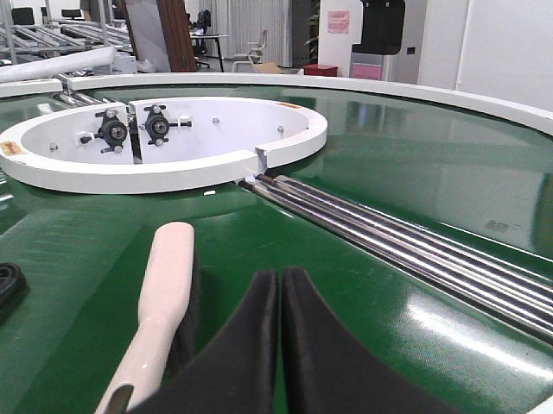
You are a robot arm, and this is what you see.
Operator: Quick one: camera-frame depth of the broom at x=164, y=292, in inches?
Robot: Maybe 12.5 in.
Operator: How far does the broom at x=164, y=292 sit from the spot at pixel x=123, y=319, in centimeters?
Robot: I get 8.7 cm.
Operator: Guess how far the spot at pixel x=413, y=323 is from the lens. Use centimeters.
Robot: It's roughly 37.3 cm from the lens.
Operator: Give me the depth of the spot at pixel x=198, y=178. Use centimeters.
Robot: Maybe 63.8 cm.
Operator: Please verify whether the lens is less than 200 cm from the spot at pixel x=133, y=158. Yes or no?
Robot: yes
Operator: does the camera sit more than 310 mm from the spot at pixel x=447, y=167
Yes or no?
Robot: yes
